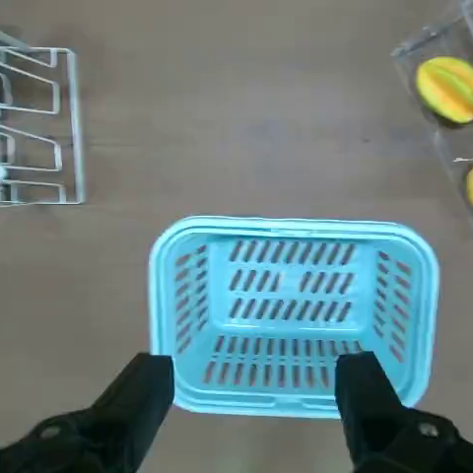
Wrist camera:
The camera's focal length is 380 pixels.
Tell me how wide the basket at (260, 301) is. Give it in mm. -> Approximately 322 millimeters.
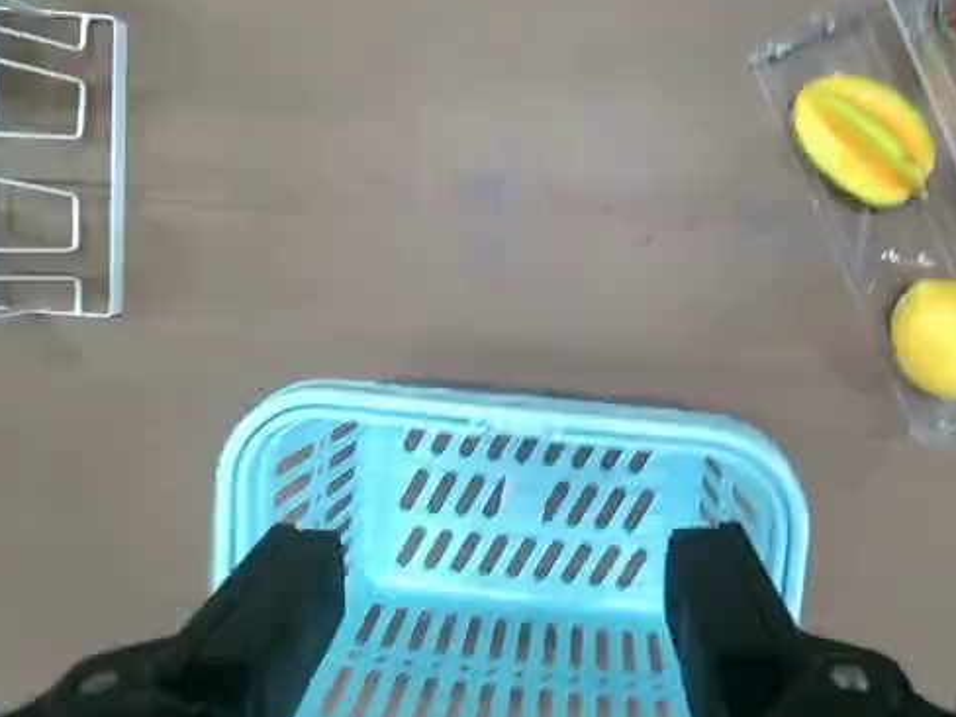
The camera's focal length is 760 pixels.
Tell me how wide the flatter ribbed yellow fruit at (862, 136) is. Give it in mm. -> Approximately 72 millimeters.
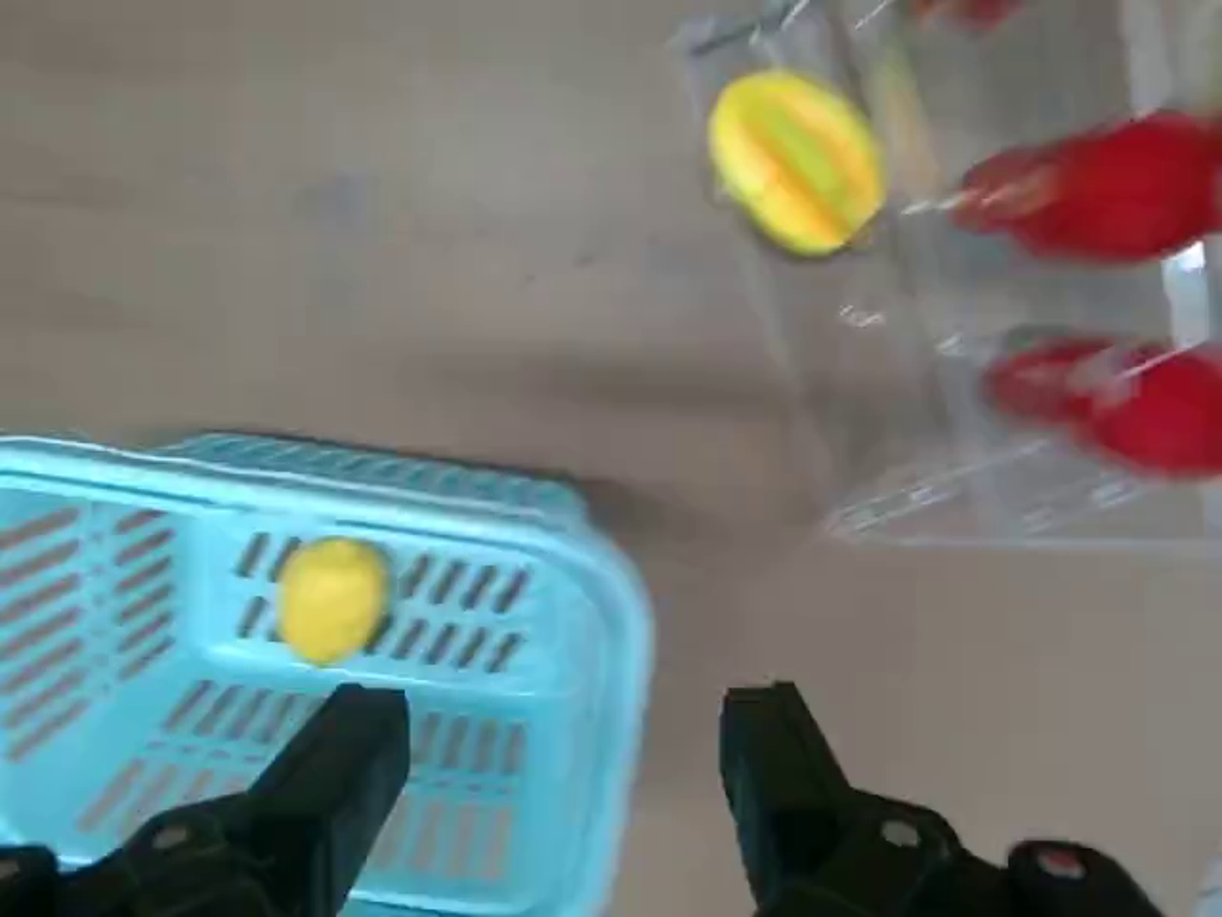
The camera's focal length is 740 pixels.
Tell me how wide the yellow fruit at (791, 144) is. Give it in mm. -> Approximately 101 millimeters.
